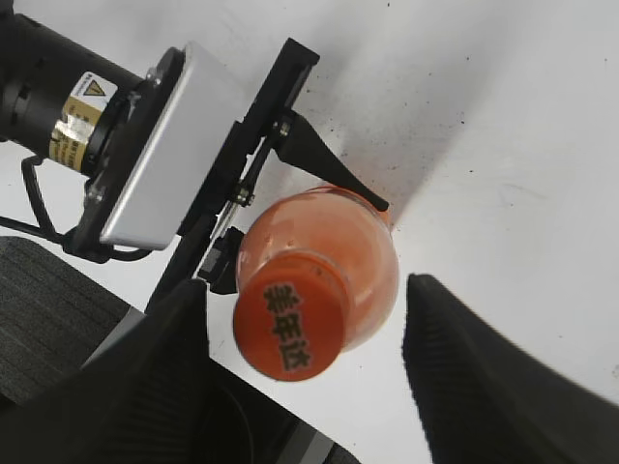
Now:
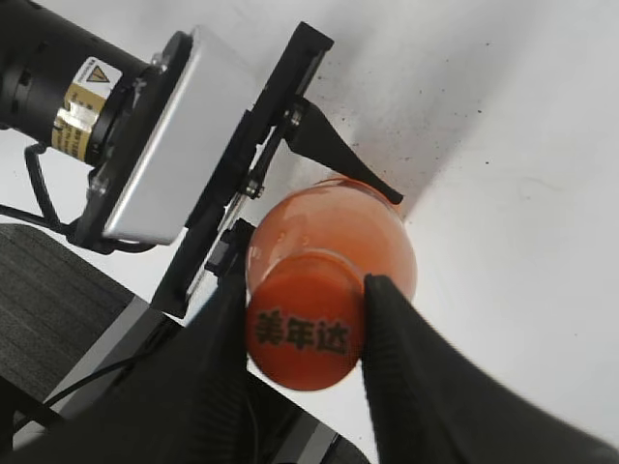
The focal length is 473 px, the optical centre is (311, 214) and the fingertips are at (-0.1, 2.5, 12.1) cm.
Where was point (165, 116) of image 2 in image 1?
[159, 127]
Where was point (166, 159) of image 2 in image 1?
[160, 168]
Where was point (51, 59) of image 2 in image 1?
[50, 74]
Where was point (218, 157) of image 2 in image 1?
[209, 166]
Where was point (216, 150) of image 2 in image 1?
[207, 159]
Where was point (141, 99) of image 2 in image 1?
[136, 111]
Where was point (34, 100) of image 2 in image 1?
[32, 112]
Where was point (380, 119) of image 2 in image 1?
[367, 130]
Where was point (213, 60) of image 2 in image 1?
[204, 74]
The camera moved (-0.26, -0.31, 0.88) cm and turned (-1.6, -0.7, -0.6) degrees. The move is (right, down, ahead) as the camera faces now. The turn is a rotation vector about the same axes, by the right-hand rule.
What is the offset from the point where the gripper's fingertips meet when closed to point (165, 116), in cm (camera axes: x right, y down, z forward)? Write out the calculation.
In image 1: (159, 127)
Lens distortion: small
Without the rotation = (159, 127) rotated by (1.6, 0.7, 0.6) degrees = (166, 112)
Parallax in y = 112 - 116 = -4 px, too small to triangulate
Depth by eye ~ 14.5 cm
Right of the camera = (x - centre x) * depth / focal length = (165 - 311) * 14.5 / 473 = -4.5 cm
Down from the camera = (y - centre y) * depth / focal length = (116 - 214) * 14.5 / 473 = -3.0 cm
From the fingertips = (right, down, depth) - fingertips = (-4.5, -3.0, 14.5) - (-0.1, 2.5, 12.1) = (-4.4, -5.5, 2.4) cm
Between the fingers? no
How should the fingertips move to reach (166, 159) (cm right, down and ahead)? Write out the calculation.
In image 1: (160, 168)
Lens distortion: small
Without the rotation = (160, 168) rotated by (1.6, 0.7, 0.6) degrees = (166, 153)
Parallax in y = 153 - 159 = -6 px, too small to triangulate
Depth by eye ~ 14.9 cm
Right of the camera = (x - centre x) * depth / focal length = (166 - 311) * 14.9 / 473 = -4.6 cm
Down from the camera = (y - centre y) * depth / focal length = (159 - 214) * 14.9 / 473 = -1.7 cm
From the fingertips = (right, down, depth) - fingertips = (-4.6, -1.7, 14.9) - (-0.1, 2.5, 12.1) = (-4.5, -4.2, 2.8) cm
Between the fingers? no
